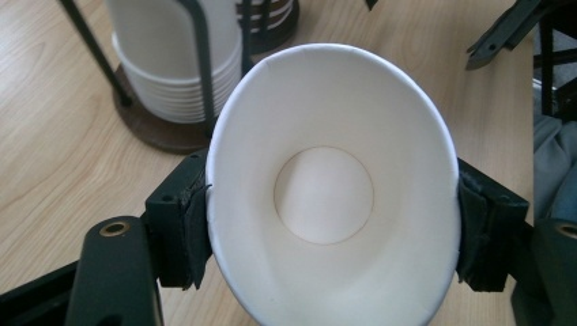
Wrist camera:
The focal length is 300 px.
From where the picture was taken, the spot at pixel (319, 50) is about 82 mm away.
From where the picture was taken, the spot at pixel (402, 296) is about 78 mm away.
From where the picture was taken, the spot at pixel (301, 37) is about 274 mm away.
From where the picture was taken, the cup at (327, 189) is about 125 mm away.
